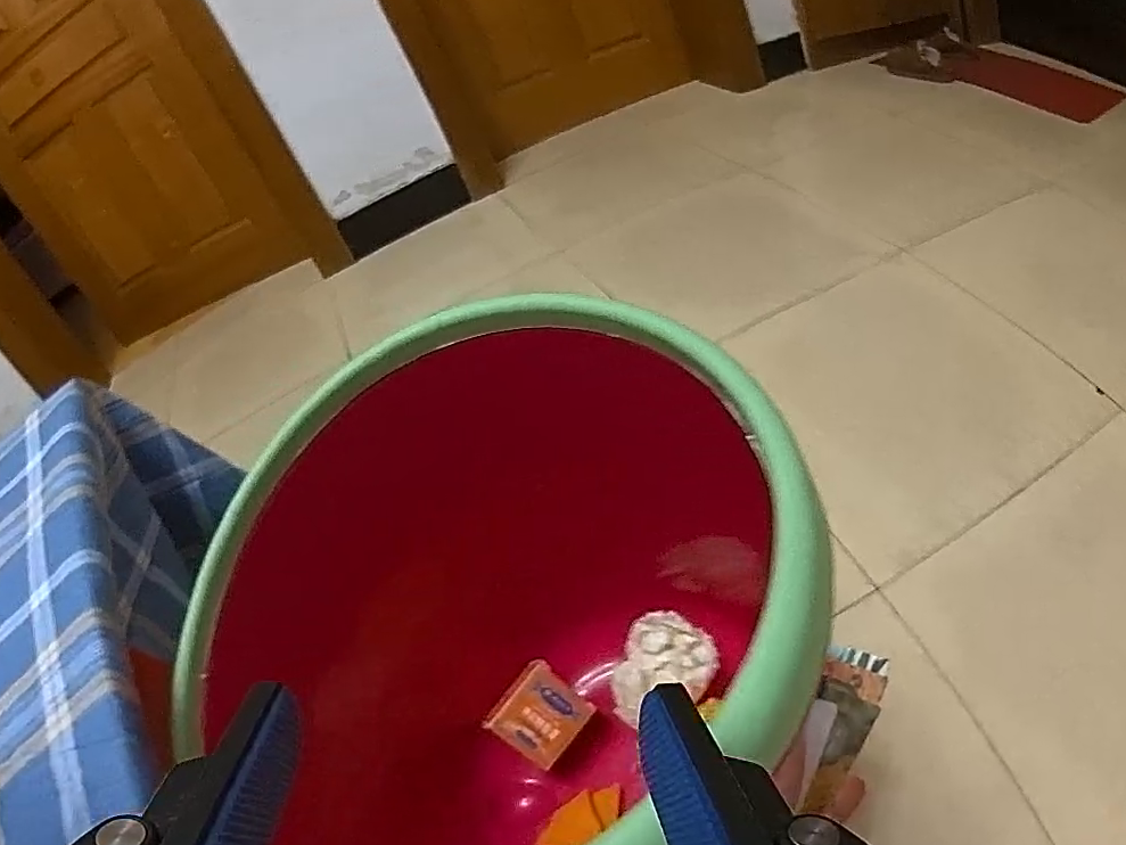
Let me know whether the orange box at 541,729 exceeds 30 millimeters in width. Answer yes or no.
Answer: yes
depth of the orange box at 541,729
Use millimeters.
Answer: around 389 millimeters
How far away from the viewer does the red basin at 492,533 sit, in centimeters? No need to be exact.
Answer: around 37 centimeters
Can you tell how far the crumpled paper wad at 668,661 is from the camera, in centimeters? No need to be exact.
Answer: around 38 centimeters
